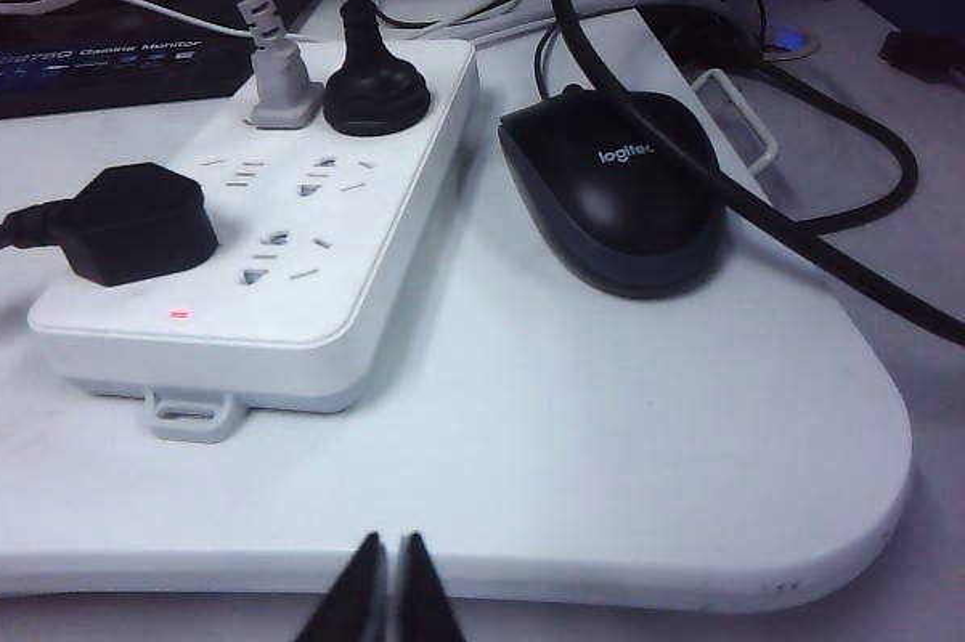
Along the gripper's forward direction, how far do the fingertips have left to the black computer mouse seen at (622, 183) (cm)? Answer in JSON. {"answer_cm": 13.3}
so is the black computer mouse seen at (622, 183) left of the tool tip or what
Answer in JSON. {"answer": false}
